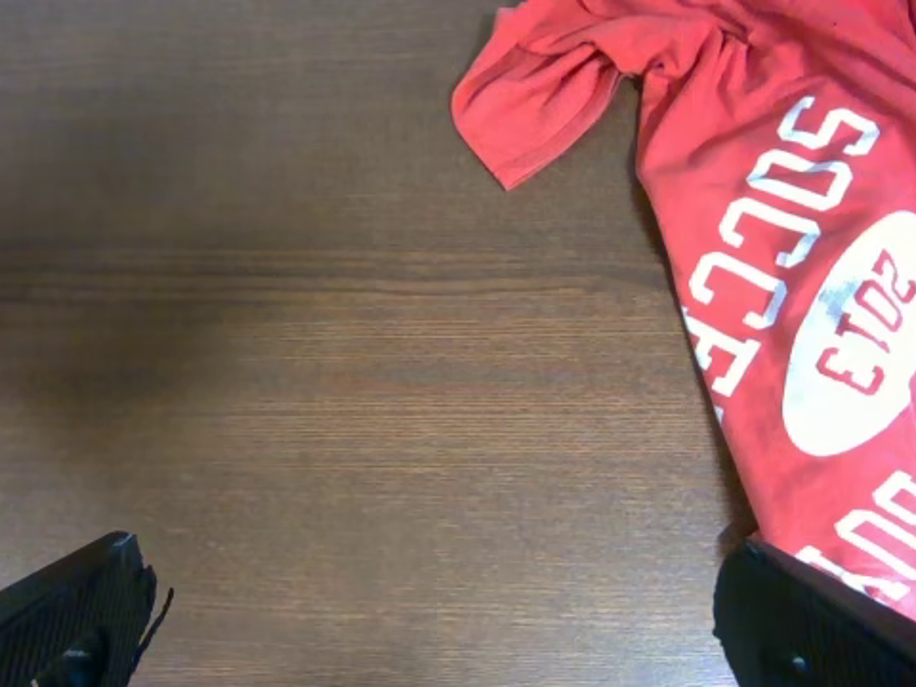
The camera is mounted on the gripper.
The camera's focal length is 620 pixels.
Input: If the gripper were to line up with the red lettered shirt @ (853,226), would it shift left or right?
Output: right
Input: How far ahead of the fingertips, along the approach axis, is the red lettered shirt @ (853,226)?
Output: about 24.5 centimetres
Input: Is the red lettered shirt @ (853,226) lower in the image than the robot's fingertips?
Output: no
